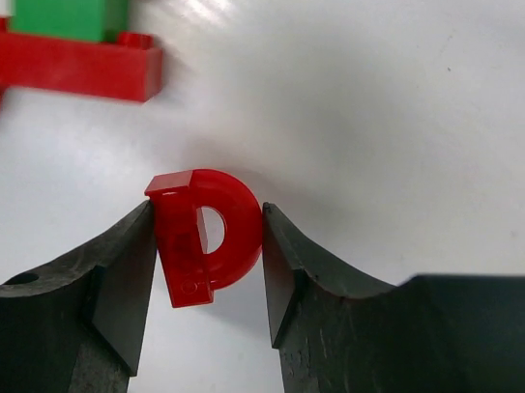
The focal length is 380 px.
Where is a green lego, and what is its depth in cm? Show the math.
Position in the image: (53, 6)
Edge pixels: (14, 1), (128, 16)
Span in pixels = √((128 - 14)² + (16 - 1)²) = 115 px
Physical span ≈ 4.0 cm
Depth = focal length · physical span / span in pixels = 380 · 4.0 / 115 = 13.2 cm
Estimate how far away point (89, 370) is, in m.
0.076
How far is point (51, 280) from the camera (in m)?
0.073
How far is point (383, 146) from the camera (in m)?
0.166
